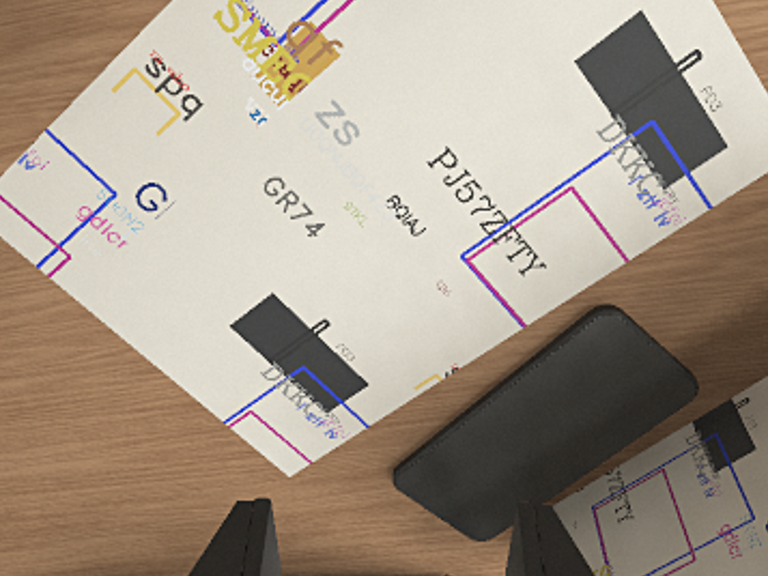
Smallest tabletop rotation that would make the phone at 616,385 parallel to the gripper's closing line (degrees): 48°
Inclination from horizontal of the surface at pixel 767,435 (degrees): 90°
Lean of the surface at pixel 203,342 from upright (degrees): 90°
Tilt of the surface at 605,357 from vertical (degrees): 90°
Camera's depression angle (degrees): 60°
